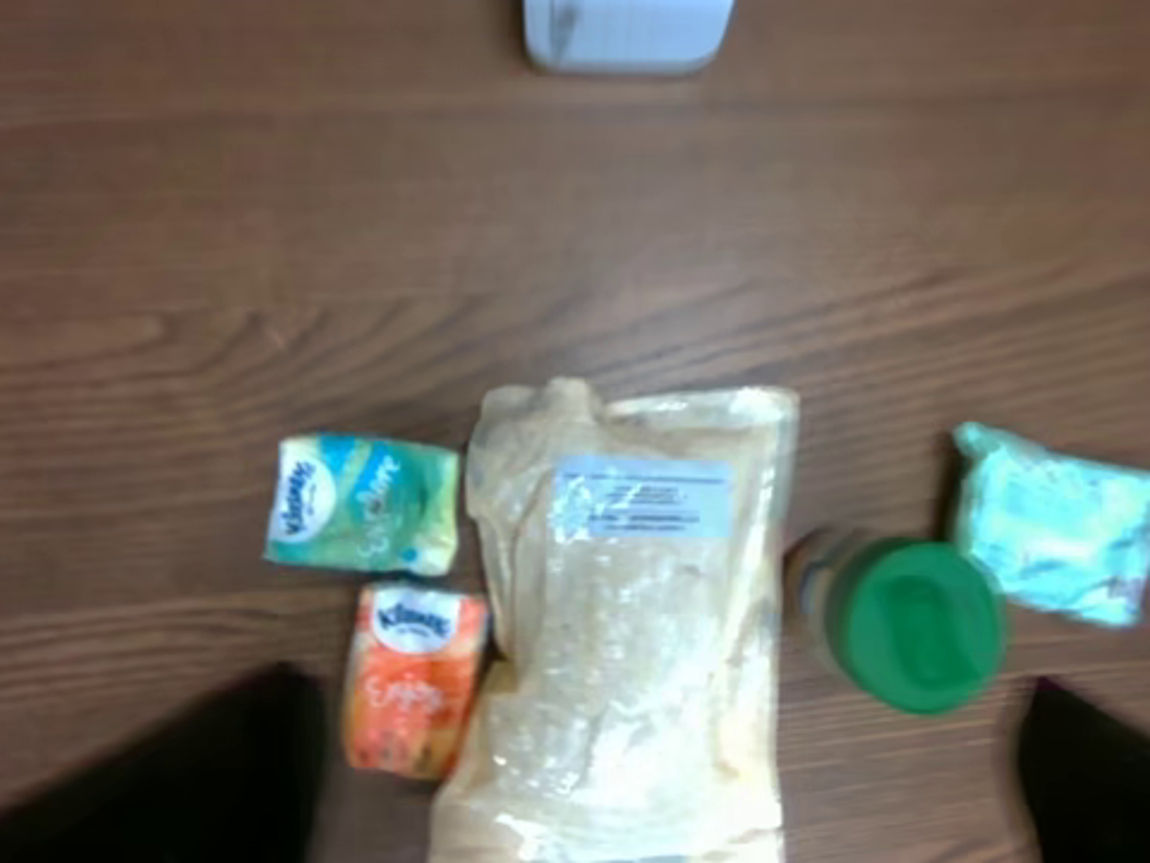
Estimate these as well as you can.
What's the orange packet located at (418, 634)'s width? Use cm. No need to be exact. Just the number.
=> 5
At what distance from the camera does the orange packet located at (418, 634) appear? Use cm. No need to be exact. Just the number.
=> 32
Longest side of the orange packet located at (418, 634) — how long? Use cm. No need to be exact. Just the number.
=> 8
